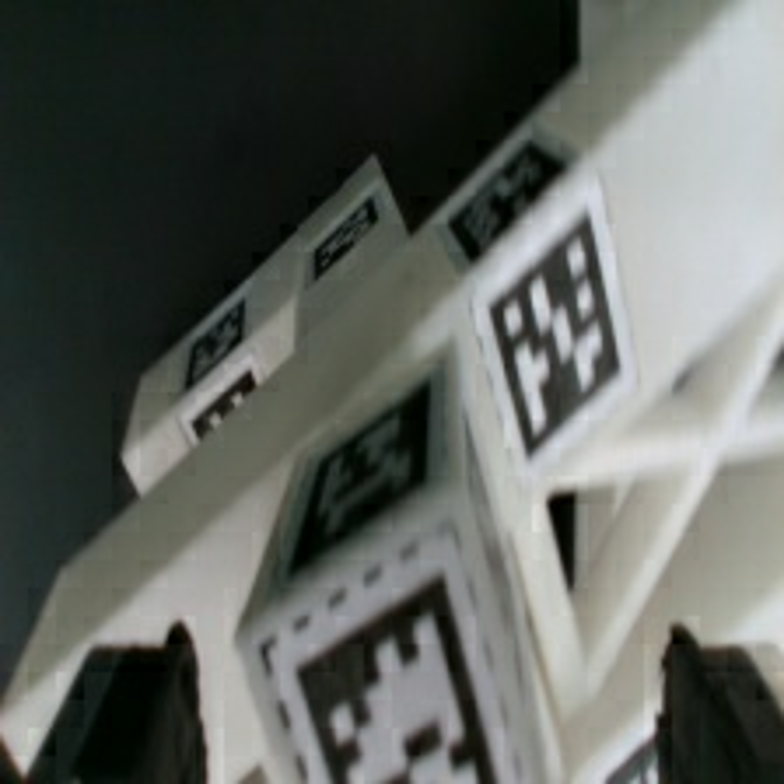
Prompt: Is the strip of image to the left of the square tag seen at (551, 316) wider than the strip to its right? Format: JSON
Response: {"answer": "yes"}

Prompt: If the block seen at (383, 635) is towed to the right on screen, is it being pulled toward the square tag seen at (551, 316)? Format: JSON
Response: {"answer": "yes"}

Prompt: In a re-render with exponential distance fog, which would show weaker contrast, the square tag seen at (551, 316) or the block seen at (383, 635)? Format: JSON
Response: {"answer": "the square tag"}

